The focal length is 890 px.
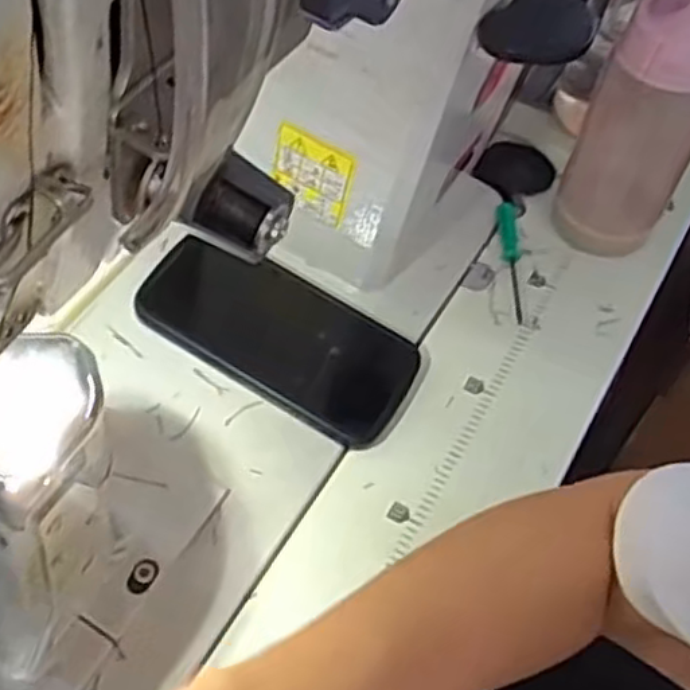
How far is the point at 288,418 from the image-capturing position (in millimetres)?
511

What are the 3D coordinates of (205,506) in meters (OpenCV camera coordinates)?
(-0.075, 0.087, 0.475)

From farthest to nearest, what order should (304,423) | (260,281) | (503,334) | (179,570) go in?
(260,281), (503,334), (304,423), (179,570)

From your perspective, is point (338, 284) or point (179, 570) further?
point (338, 284)

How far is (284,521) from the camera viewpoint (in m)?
0.483

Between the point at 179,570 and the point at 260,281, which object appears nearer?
the point at 179,570

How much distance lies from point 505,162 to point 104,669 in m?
0.436

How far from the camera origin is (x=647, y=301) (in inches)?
22.89

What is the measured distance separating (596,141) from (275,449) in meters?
0.286

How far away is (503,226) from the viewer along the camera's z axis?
0.619 meters

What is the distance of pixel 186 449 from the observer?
0.492 metres

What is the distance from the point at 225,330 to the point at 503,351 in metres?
0.203

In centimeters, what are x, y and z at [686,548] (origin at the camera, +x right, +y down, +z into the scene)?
(13.2, 7.9, 35.1)

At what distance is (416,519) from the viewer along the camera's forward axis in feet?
1.610

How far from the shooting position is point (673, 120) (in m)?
0.556

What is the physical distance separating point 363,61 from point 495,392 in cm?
21.5

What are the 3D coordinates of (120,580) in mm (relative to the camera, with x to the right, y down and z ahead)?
(-112, 117, 437)

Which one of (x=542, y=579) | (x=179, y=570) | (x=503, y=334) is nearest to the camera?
(x=542, y=579)

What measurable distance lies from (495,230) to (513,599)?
314 mm

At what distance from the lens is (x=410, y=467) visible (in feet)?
1.666

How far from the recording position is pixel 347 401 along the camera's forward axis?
0.670m

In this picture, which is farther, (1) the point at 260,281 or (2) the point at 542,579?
(1) the point at 260,281

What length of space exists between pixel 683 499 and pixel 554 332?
21.6 cm
